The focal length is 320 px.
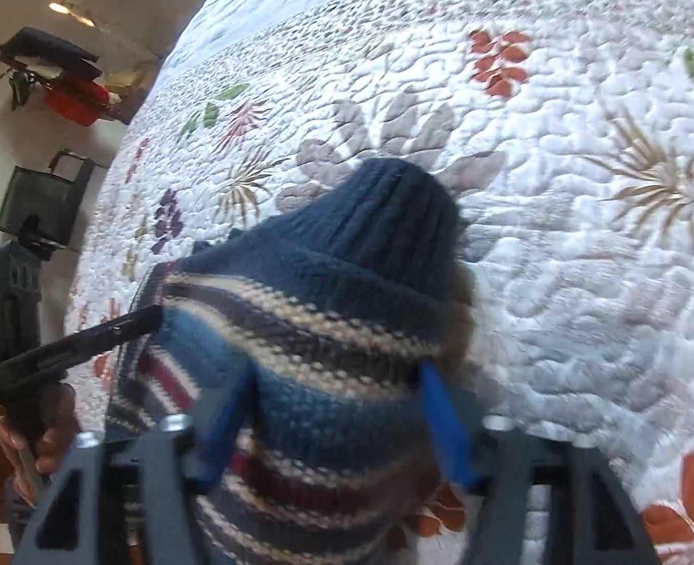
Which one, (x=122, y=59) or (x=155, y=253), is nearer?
(x=155, y=253)

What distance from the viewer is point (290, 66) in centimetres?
31.4

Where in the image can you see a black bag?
(43, 198)

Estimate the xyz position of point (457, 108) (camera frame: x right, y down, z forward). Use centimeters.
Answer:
(7.7, -12.1, 18.7)

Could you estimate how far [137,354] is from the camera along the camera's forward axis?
19.6 centimetres

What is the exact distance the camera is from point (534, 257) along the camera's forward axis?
0.465ft

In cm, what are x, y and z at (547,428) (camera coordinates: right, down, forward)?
(9.8, 7.0, 12.0)

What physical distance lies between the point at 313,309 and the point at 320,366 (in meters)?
0.019

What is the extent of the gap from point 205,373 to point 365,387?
8.6 centimetres

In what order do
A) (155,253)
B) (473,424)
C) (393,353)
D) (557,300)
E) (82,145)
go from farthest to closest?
1. (82,145)
2. (155,253)
3. (557,300)
4. (393,353)
5. (473,424)

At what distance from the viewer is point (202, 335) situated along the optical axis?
15.3 centimetres

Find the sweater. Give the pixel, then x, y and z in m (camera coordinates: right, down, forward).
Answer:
[336,306], at (-0.004, 0.008, 0.106)

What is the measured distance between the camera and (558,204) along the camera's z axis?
13.9cm

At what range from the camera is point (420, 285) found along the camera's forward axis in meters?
0.118

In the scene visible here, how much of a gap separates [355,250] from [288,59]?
13.90 inches

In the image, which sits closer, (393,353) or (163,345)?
(393,353)

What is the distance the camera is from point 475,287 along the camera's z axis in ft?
0.512

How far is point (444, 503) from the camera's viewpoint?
0.446 ft

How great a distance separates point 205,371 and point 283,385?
0.204 feet
